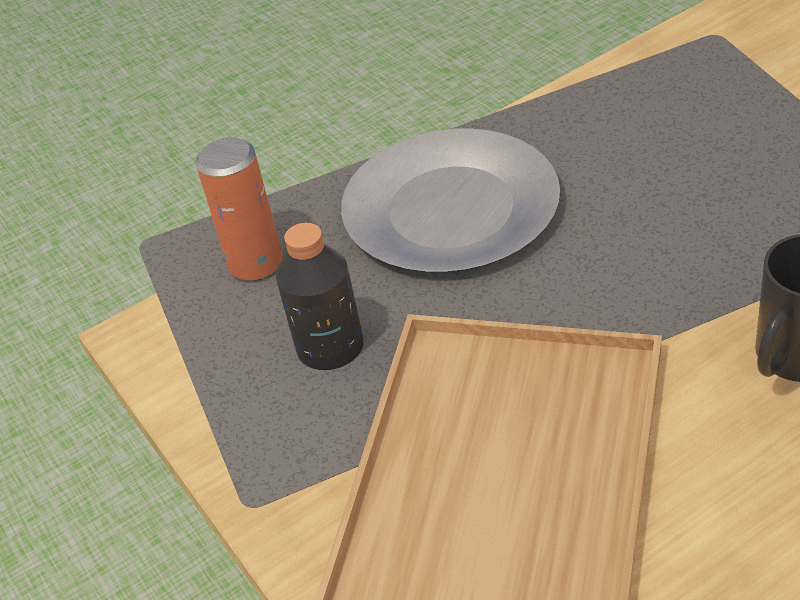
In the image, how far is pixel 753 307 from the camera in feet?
3.45

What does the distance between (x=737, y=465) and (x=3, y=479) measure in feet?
4.12

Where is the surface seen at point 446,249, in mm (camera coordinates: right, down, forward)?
(43, -47, 1144)

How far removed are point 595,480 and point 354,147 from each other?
1459 mm

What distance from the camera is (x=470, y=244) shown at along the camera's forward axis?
114.6 cm

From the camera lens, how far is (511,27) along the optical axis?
253.6 centimetres

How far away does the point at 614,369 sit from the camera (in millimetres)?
1017

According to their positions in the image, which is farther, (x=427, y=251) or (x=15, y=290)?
(x=15, y=290)

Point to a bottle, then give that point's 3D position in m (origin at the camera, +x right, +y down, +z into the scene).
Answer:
(318, 300), at (-0.066, 0.000, 1.004)

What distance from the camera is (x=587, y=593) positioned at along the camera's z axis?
2.863ft

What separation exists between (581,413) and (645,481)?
80 millimetres

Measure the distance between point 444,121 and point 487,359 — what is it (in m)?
1.35

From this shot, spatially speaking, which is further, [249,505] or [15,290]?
[15,290]

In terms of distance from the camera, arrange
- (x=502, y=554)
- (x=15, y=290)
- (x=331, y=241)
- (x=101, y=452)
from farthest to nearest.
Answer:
(x=15, y=290)
(x=101, y=452)
(x=331, y=241)
(x=502, y=554)

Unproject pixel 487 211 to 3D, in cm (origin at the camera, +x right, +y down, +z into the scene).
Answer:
(8.4, -8.5, 117.6)

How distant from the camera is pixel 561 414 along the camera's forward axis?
3.249 feet

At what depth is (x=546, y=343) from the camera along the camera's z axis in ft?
3.44

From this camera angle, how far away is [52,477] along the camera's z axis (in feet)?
6.03

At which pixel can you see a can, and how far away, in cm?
(239, 208), 108.9 cm
